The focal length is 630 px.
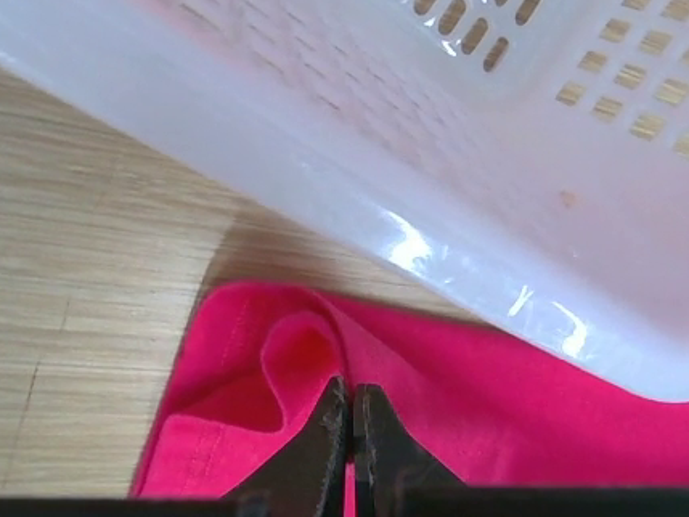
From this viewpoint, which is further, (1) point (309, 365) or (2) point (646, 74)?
(1) point (309, 365)

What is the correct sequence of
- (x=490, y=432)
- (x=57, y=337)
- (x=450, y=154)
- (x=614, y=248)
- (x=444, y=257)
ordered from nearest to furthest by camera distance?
(x=444, y=257), (x=450, y=154), (x=614, y=248), (x=57, y=337), (x=490, y=432)

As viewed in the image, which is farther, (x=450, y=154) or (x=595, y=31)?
(x=595, y=31)

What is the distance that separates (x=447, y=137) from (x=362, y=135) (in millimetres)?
49

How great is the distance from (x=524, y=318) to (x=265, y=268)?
11.4 centimetres

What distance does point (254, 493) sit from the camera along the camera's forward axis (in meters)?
0.08

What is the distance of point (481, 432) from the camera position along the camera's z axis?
0.26 metres

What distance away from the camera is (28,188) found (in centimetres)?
17.3

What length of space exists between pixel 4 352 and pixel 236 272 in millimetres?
72

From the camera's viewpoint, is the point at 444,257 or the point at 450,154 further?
the point at 450,154

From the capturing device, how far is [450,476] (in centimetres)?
8.5

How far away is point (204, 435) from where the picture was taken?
0.712 feet

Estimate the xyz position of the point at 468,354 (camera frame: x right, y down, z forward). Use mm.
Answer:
(48, 37, 240)

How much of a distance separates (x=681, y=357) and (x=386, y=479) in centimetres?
7.3

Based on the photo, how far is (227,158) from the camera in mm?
78

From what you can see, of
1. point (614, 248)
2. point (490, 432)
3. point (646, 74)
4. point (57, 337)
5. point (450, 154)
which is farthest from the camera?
point (490, 432)

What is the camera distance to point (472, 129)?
16.6 centimetres

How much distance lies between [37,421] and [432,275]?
0.528 feet

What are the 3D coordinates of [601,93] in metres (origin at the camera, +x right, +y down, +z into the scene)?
(0.072, -0.046, 0.178)

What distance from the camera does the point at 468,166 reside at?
126 millimetres

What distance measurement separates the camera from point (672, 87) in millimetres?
164

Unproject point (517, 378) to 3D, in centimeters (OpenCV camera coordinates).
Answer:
(7.1, 4.9, 25.1)
